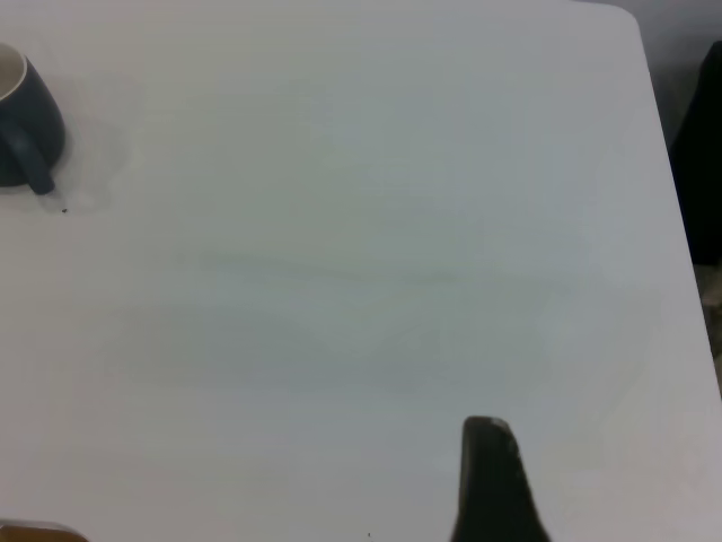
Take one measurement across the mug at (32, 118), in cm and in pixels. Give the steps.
True size ≈ 9.2 cm
Edge pixels: (32, 67), (32, 189)
Size in pixels = 189 − 67 = 122 px
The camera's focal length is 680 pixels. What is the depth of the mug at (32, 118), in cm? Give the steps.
Distance = focal length × true size ÷ size in pixels = 680 × 9.2 ÷ 122 = 51.3 cm
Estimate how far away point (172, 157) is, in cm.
58.4
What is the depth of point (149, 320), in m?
0.50
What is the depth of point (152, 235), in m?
0.54
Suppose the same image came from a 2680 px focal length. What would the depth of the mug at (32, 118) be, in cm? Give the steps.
Distance = focal length × true size ÷ size in pixels = 2680 × 9.2 ÷ 122 = 202.1 cm
